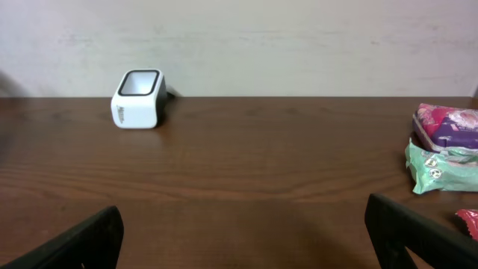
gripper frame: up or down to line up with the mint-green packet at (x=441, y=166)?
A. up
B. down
B
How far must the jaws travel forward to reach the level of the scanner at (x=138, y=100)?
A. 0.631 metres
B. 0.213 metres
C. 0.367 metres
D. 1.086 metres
C
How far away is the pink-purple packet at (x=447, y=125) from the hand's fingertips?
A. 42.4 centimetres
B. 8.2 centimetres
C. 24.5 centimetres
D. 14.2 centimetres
A
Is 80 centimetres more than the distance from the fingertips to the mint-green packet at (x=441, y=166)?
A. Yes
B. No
A
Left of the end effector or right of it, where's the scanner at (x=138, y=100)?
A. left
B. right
A
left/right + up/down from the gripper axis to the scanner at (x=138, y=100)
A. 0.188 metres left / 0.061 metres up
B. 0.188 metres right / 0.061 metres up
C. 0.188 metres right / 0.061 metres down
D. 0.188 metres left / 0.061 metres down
D
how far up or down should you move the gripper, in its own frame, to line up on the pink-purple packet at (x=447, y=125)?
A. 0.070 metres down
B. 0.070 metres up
A
